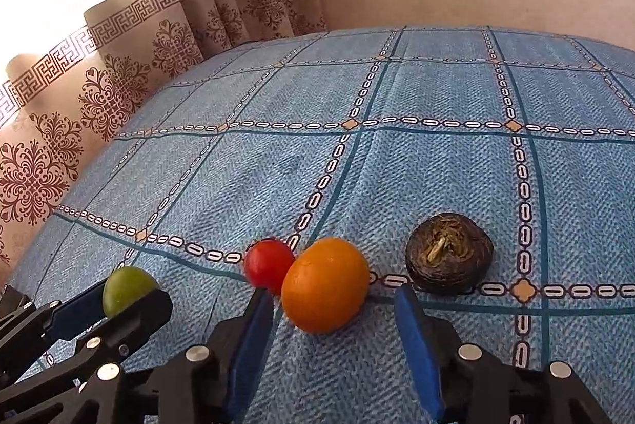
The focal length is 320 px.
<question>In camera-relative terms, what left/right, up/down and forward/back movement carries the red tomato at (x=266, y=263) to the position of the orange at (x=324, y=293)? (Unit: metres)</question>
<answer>0.029 to the right, 0.008 down and 0.024 back</answer>
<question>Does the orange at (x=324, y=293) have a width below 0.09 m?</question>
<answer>Yes</answer>
